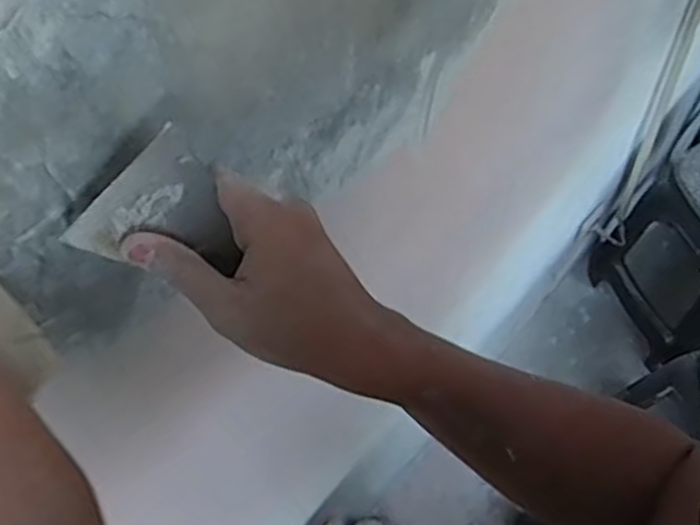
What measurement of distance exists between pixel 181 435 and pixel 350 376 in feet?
2.688

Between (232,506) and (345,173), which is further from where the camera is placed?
(232,506)

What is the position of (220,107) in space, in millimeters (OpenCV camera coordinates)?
(-68, -82, 388)

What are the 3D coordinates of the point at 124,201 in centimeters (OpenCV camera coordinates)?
(-10.5, -2.9, 34.7)

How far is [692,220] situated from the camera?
4.363ft

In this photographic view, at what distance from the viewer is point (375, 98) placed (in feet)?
1.667

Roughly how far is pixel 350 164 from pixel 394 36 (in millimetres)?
100

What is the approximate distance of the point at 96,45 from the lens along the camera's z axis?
0.307 m

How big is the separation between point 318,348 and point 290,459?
2.773ft

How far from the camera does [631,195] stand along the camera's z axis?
1.460m

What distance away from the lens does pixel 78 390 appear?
3.517 feet

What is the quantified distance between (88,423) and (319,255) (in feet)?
2.731

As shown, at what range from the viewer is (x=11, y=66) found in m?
0.284

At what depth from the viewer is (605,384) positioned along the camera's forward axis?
167.9 centimetres

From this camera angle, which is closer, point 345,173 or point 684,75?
point 345,173

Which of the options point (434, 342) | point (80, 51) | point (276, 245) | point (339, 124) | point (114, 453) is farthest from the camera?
point (114, 453)

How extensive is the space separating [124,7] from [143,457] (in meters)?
0.919

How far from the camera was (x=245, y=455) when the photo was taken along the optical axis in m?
1.140

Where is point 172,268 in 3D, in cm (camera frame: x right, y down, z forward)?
(-8.5, 0.3, 35.5)

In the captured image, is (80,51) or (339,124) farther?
(339,124)

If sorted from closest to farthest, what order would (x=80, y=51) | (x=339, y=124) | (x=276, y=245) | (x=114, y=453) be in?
1. (x=80, y=51)
2. (x=276, y=245)
3. (x=339, y=124)
4. (x=114, y=453)

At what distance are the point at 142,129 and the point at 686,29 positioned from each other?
996 mm

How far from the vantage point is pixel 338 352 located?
0.367m
